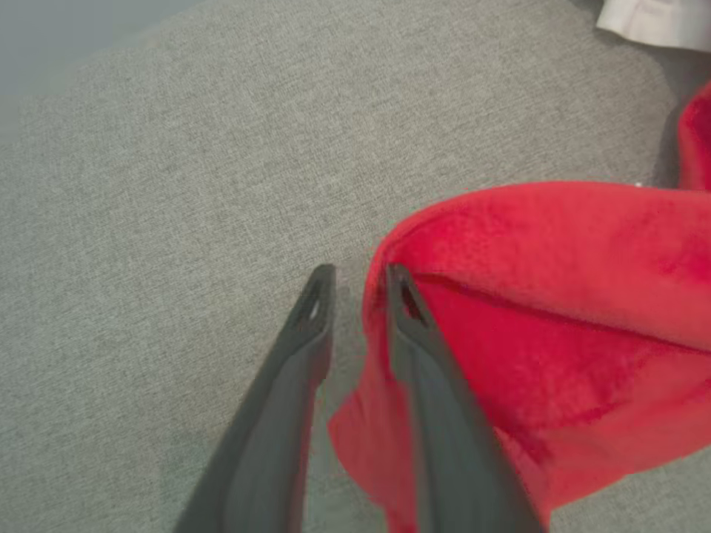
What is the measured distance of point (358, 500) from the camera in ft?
0.47

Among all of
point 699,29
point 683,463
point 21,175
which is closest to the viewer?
point 683,463

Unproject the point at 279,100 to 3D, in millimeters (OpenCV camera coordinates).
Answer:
(-38, -83, 176)

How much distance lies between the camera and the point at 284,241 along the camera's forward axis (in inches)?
6.31

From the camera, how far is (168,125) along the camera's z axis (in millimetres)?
180

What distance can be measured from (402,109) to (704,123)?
0.404 ft

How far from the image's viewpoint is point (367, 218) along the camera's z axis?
6.26 inches

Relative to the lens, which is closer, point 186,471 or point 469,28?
point 186,471

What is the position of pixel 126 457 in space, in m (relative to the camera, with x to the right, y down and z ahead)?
(-0.097, 0.081, 0.151)

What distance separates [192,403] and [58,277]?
0.09 metres

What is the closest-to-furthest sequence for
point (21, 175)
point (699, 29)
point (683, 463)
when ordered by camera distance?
point (683, 463), point (699, 29), point (21, 175)

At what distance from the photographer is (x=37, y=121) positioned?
0.19m

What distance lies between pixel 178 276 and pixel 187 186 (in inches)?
1.72

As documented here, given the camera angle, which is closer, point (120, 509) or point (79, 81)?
point (120, 509)

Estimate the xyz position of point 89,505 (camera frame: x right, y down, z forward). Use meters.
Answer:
(-0.113, 0.102, 0.149)

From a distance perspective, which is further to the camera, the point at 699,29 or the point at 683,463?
the point at 699,29

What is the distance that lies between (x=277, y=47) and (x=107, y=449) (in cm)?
20.8

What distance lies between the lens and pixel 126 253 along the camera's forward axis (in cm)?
16.6

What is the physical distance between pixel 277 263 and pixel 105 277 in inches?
3.26

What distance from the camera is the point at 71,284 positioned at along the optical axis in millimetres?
166

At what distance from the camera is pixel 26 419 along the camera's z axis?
15.7 centimetres

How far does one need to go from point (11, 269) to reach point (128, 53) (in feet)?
0.44

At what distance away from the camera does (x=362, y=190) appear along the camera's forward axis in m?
0.16
